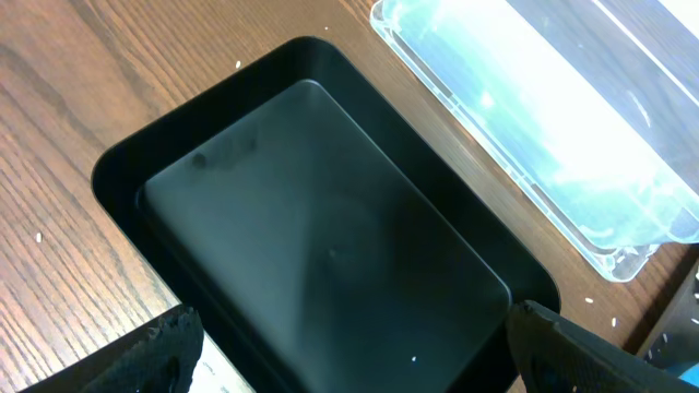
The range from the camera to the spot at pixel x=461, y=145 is 12.0 in.
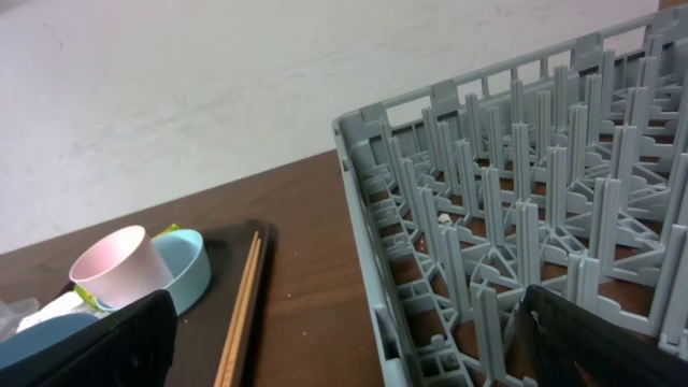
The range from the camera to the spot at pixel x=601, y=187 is 8.8 in.
